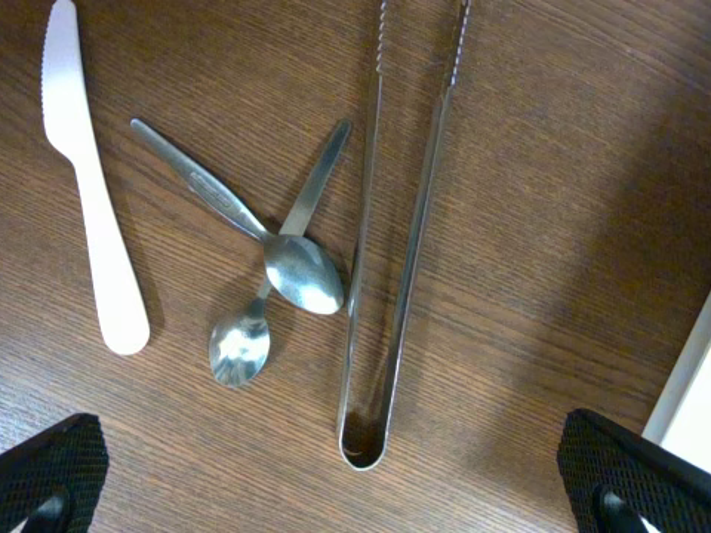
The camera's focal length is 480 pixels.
| EE-frame vertical error the slim metal utensil handle at [362, 459] | 0.11 m down |
| the long metal handle at [197, 176] relative offset (hand frame) | 0.07 m to the left, 0.01 m up, 0.15 m forward |
| the steel spoon at [299, 268] distance from viewpoint | 0.22 m |
| the white plastic knife left/right of gripper | left |
| the steel spoon at [299, 268] L/R | left |
| the slim metal utensil handle at [362, 459] left-right relation to gripper | right |
